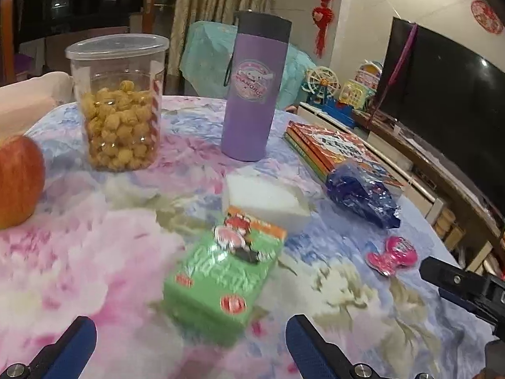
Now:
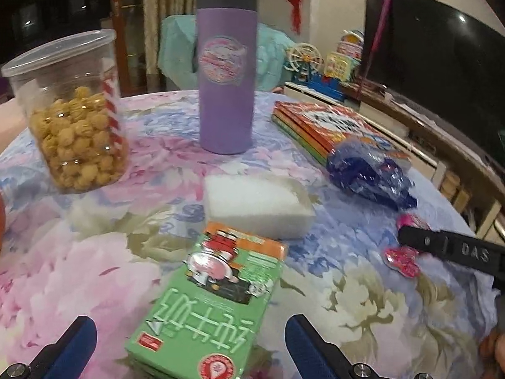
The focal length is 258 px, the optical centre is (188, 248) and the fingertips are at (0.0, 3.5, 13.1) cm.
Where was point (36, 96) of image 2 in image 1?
[88, 82]
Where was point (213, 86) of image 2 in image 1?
[241, 100]
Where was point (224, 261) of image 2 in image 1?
[240, 235]
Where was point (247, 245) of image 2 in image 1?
[258, 226]
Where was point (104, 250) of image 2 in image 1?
[136, 220]
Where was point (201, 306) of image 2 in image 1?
[222, 261]
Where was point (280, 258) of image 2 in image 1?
[281, 240]
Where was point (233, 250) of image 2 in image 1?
[247, 229]
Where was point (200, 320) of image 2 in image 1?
[221, 272]
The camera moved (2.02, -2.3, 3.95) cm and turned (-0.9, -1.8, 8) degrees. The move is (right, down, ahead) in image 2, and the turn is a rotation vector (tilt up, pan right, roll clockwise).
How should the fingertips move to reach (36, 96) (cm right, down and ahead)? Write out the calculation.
Same point in image 1: (88, 82)
Lens distortion: too large to triangulate
Estimated depth ~ 15.6 cm
Right of the camera ~ -12.4 cm
Down from the camera ~ -12.4 cm
From the fingertips = (right, down, depth) - fingertips = (-12.4, -12.4, 15.6) - (0.0, 3.5, 13.1) = (-12.4, -15.9, 2.5) cm
Would the fingertips close on that exact spot? no
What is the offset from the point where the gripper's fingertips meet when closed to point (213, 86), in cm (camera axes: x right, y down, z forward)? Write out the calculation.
Same point in image 1: (241, 100)
Lens distortion: too large to triangulate
Estimated depth ~ 22.0 cm
Right of the camera ~ 2.5 cm
Down from the camera ~ -16.2 cm
From the fingertips = (right, down, depth) - fingertips = (2.5, -16.2, 22.0) - (0.0, 3.5, 13.1) = (2.5, -19.7, 8.9) cm
Would the fingertips close on that exact spot? no
